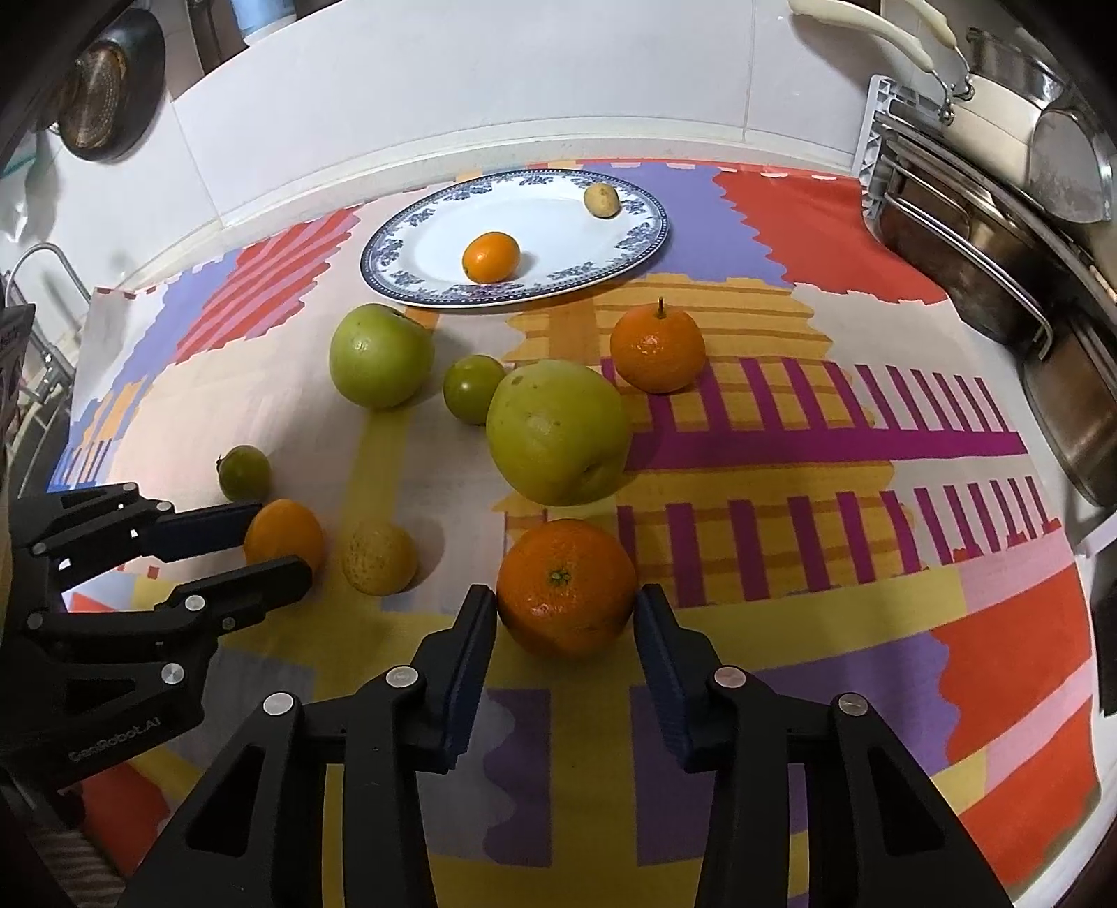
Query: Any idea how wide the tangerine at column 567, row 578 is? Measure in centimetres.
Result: 3.9cm
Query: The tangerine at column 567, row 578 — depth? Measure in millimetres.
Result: 111mm
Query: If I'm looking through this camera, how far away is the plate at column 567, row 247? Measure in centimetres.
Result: 25.4cm
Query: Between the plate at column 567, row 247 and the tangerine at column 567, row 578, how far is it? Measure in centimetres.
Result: 22.9cm
